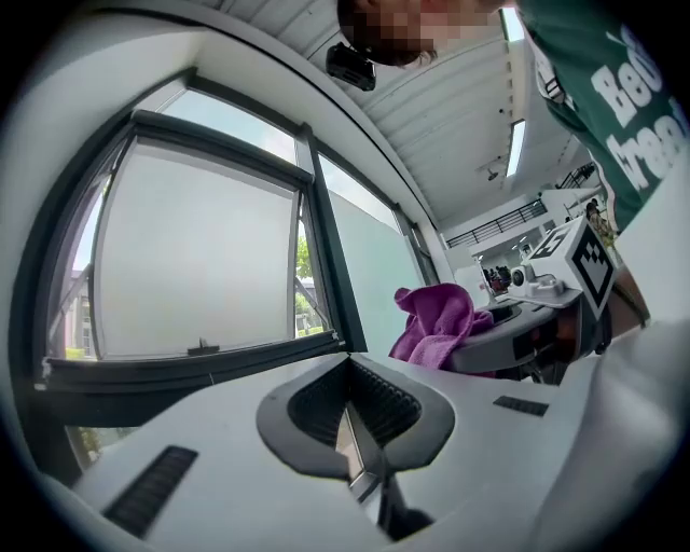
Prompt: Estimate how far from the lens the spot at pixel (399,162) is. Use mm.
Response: That's 1590 mm.

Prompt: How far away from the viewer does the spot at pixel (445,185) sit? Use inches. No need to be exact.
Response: It's about 85 in away.

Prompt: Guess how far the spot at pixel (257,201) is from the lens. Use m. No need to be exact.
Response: Depth: 0.60 m.

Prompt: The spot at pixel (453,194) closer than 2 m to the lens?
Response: no

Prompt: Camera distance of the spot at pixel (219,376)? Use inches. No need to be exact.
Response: Roughly 9 in from the viewpoint.

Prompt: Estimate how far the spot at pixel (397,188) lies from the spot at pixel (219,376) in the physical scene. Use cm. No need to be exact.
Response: 216 cm

